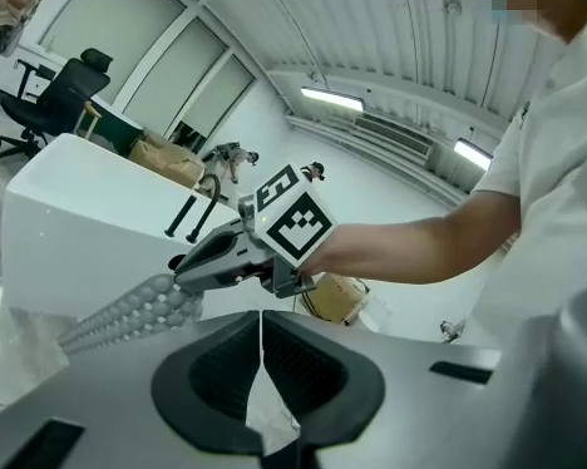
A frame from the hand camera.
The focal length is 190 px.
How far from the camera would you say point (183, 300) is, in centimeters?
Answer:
20.8 cm.
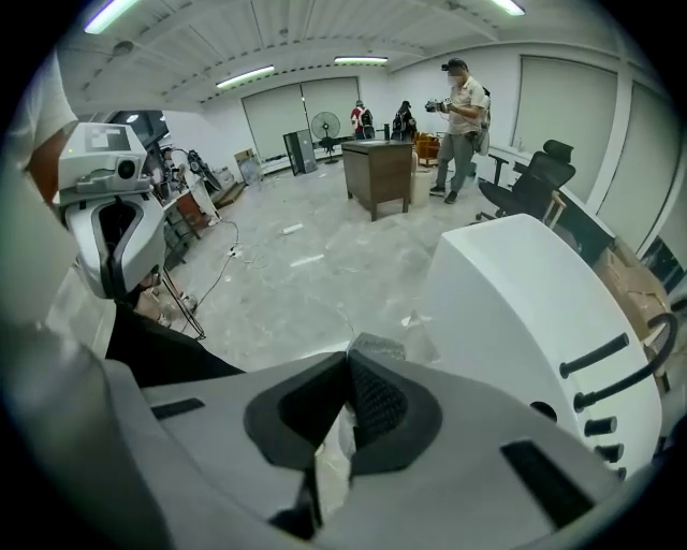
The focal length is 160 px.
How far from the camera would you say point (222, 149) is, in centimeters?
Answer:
329.1 cm.
